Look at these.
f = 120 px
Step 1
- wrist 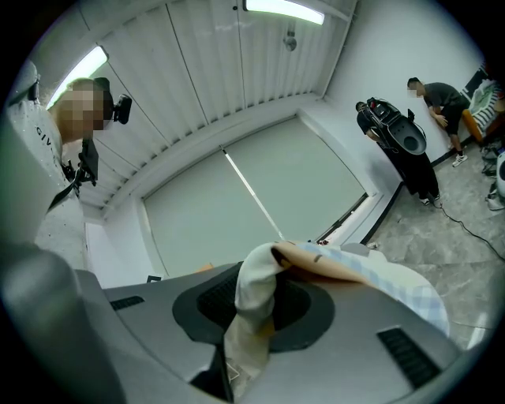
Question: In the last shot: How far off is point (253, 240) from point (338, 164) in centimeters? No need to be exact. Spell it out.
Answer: Two hundred fifteen centimetres.

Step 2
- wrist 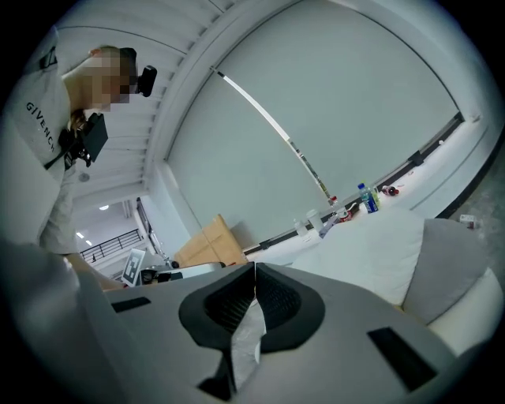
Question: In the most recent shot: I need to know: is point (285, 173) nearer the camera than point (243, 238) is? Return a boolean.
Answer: True

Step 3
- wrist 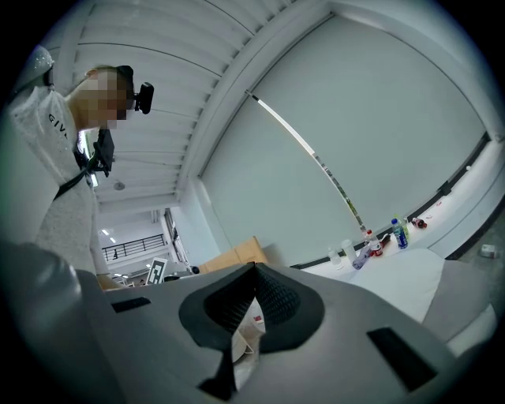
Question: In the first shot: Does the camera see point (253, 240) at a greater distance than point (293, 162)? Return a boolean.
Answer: False

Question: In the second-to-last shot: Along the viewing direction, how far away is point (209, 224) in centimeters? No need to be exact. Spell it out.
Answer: One hundred thirty-eight centimetres.

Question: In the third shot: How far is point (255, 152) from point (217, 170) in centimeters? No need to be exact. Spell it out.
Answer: Ninety centimetres.

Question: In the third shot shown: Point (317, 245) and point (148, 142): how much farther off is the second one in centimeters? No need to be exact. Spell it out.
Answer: Forty-three centimetres.

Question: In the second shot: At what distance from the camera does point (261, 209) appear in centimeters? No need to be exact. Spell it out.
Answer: One hundred twenty-five centimetres.

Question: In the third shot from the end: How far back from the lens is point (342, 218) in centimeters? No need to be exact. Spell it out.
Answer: One hundred sixty-nine centimetres.

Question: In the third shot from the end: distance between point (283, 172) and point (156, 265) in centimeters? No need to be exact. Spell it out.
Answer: Two hundred fifty-seven centimetres.

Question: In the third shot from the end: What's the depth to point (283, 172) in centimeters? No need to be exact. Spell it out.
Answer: One hundred ninety-four centimetres.

